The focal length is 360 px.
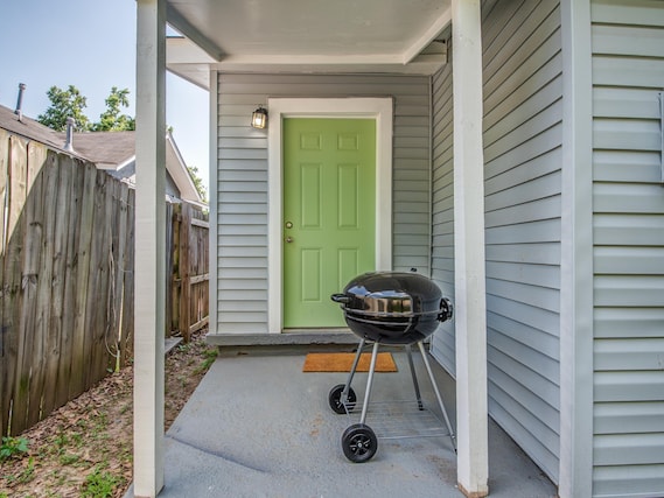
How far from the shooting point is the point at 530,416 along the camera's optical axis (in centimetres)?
175

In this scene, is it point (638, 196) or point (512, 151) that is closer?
point (638, 196)

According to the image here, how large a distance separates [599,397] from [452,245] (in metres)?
1.53

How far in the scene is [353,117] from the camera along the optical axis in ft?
10.8

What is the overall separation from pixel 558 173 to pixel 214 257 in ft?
8.72

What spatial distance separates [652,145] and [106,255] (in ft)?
10.9

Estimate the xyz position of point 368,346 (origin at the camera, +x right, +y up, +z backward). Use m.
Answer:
(0.33, -0.90, -3.26)

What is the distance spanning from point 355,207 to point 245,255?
1.10m

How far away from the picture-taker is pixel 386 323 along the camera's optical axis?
5.59ft

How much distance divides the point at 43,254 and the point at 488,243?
266 cm

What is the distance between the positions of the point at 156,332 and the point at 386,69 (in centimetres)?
284

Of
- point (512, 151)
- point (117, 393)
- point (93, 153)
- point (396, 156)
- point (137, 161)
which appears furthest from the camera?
point (93, 153)

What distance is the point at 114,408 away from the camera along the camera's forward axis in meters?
2.33

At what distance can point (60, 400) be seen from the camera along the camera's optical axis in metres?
2.20

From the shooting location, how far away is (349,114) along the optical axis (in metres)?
3.25

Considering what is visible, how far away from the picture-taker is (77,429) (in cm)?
203

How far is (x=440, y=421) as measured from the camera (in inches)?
80.6

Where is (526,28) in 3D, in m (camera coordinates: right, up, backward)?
(0.99, 1.12, -1.82)

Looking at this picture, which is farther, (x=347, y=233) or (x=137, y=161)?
(x=347, y=233)

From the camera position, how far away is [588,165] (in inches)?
56.9

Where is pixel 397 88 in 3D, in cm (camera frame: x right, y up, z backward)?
(60, 148, -327)

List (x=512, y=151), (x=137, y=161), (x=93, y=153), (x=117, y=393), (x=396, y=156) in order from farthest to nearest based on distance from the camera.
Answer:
(x=93, y=153)
(x=396, y=156)
(x=117, y=393)
(x=512, y=151)
(x=137, y=161)

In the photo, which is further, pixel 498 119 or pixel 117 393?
pixel 117 393
